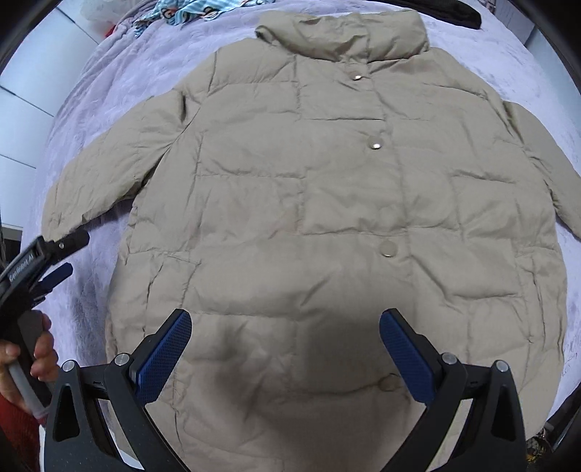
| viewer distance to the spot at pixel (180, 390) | 6 in |
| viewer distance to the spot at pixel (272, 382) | 6 in |
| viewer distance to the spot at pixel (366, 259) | 6 in |
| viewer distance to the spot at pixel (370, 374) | 5 in |
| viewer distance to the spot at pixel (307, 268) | 6 in |
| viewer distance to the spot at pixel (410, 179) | 6 in |
